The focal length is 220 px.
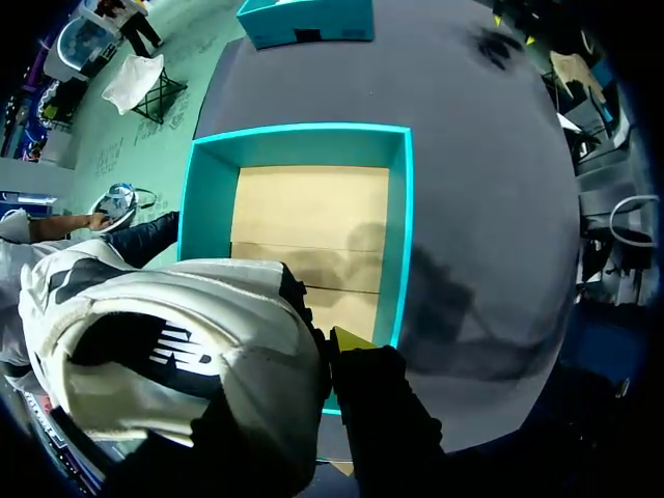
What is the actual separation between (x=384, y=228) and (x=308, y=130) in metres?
0.199

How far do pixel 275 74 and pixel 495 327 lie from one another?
73.1cm

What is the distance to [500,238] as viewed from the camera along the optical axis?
0.327 metres

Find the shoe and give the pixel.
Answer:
[176,332]

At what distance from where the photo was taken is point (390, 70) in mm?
343

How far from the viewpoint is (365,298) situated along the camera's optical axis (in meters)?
0.362

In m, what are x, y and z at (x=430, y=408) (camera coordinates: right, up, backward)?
(0.239, -0.362, -0.355)

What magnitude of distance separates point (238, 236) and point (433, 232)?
0.351m

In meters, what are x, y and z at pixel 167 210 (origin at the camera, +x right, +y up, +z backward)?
(-1.154, 0.281, -1.305)

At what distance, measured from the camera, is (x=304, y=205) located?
0.370m

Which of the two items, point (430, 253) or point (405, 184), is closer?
point (405, 184)

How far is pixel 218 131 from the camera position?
15.55 inches

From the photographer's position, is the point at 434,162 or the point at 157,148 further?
the point at 157,148

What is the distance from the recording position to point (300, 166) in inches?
14.54

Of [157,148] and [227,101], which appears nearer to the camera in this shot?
[227,101]

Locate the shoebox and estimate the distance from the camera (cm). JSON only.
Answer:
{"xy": [301, 145], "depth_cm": 28.5}

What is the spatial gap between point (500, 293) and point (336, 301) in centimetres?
33.5

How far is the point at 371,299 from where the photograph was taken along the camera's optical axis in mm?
361

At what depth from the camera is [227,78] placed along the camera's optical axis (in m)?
0.392
